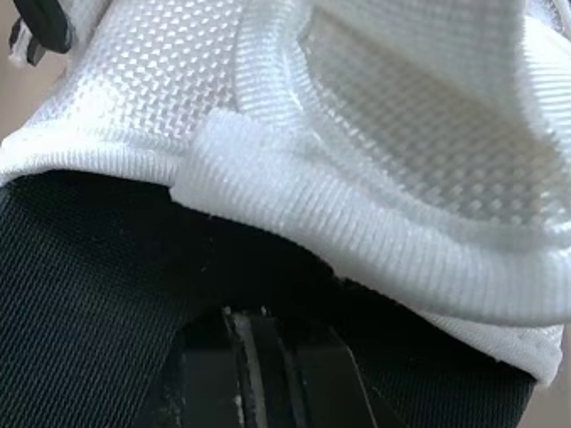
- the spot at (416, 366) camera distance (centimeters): 10.2
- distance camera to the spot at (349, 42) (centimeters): 7.8
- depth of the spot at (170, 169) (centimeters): 8.2
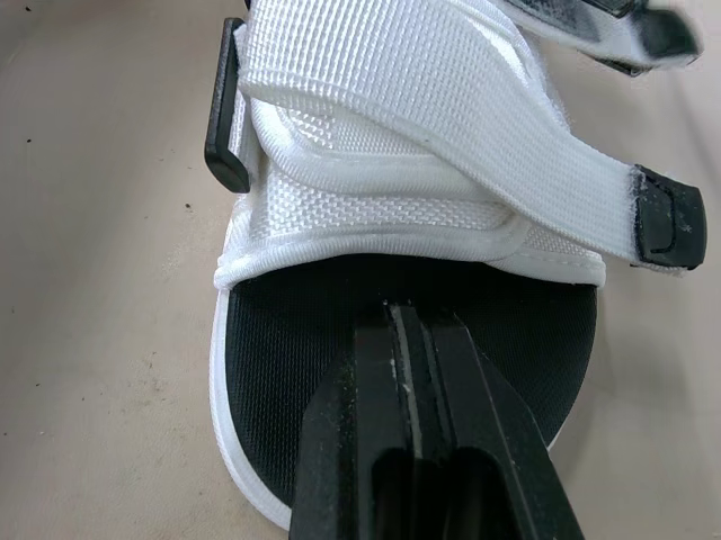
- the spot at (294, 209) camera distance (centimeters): 8.3
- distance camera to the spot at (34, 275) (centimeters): 11.7
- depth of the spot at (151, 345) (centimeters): 11.3
